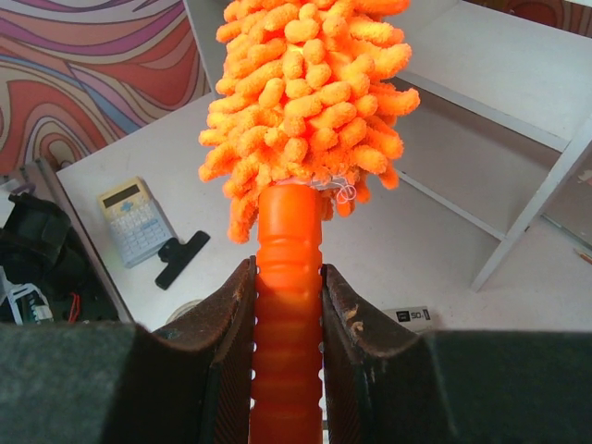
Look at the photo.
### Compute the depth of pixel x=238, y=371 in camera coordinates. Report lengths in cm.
8.3 centimeters

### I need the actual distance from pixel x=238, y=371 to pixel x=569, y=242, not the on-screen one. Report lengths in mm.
564 millimeters

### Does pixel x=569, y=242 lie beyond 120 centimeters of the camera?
no

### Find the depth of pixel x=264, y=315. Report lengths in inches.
4.6 inches

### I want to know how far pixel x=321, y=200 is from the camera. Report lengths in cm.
13.9 centimeters

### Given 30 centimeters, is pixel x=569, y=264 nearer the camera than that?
no

